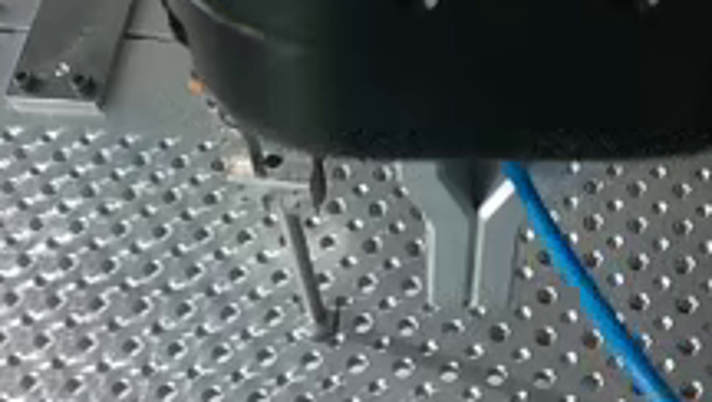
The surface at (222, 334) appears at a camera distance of 44 centimetres.
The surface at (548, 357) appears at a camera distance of 42 centimetres.
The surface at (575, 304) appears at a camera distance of 43 centimetres.
